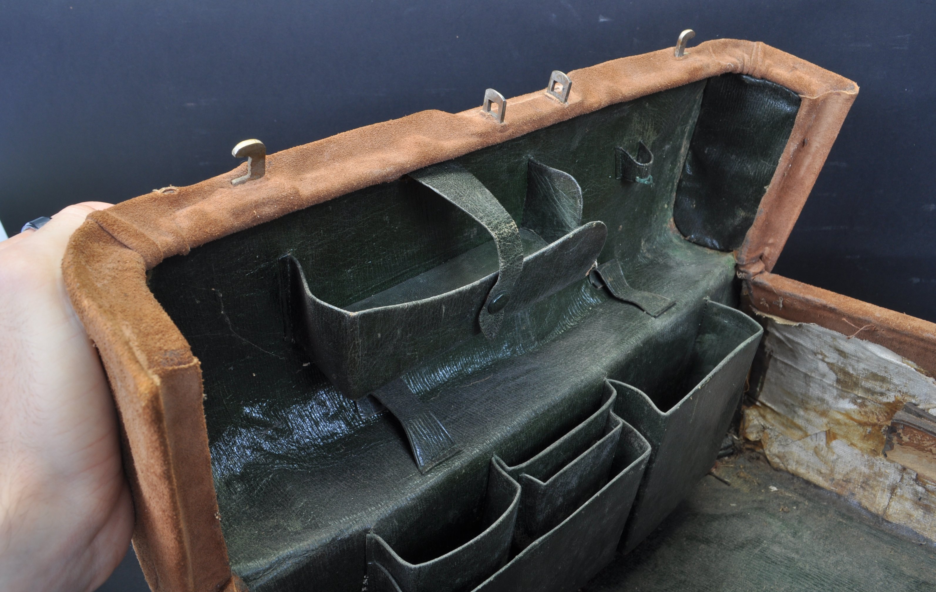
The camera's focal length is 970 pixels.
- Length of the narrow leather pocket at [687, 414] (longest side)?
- That's around 135 mm.
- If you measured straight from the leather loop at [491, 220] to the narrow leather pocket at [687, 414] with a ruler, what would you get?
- About 149 mm apart.
